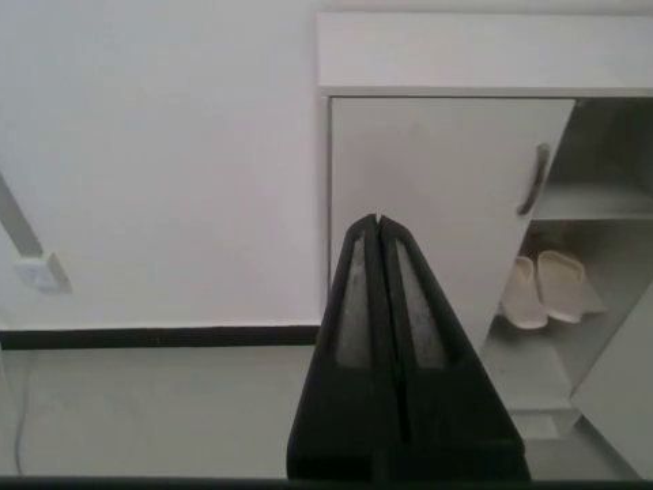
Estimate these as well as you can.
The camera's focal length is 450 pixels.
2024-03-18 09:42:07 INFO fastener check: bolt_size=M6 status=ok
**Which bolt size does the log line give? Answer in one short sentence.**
The bolt size given is M6.

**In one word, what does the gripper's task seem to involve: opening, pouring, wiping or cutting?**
Opening

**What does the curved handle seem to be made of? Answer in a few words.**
Probably metal

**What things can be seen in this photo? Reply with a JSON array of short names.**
["gripper", "cabinet", "cabinet door", "door handle", "slippers", "wall", "baseboard", "wall socket", "cable", "floor"]

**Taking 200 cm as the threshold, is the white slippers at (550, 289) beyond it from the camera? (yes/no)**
No

